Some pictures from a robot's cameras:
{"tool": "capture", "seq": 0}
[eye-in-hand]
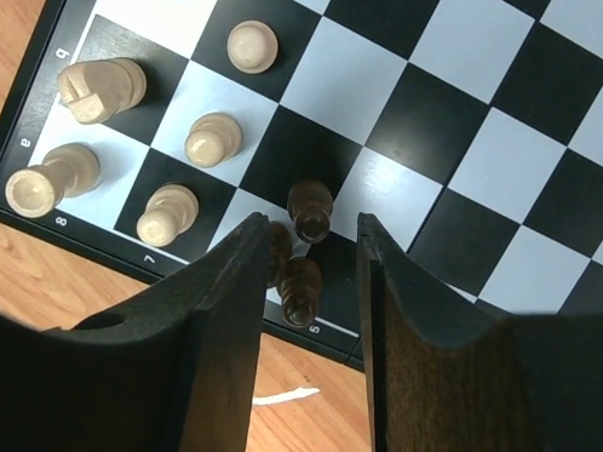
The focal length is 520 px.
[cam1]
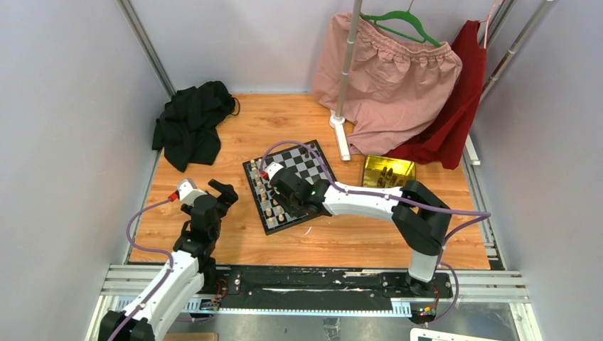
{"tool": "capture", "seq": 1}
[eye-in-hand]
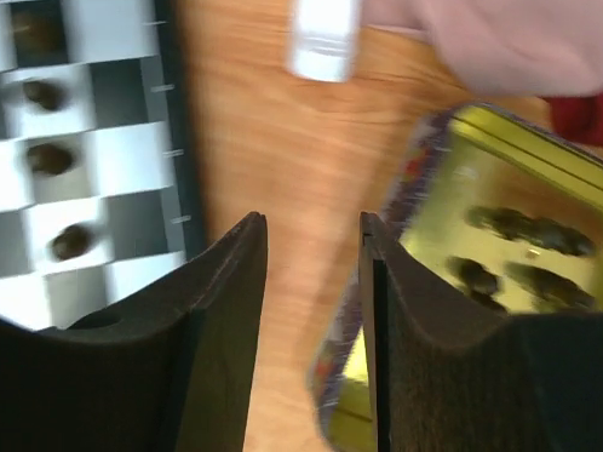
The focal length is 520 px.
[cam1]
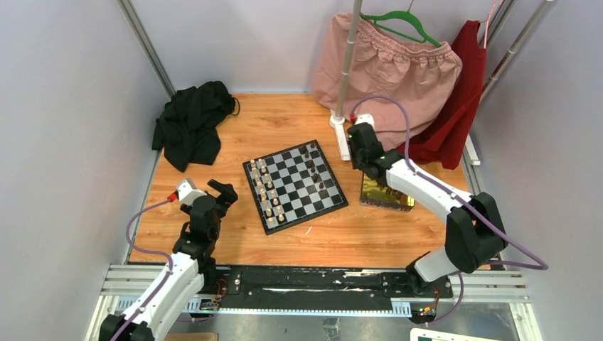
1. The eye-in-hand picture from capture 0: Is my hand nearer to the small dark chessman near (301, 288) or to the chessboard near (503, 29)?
The small dark chessman.
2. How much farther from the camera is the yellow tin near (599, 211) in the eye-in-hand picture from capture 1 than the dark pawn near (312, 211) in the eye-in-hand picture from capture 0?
0.14 m.
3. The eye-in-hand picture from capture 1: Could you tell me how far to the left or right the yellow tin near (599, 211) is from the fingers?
0.16 m to the right.
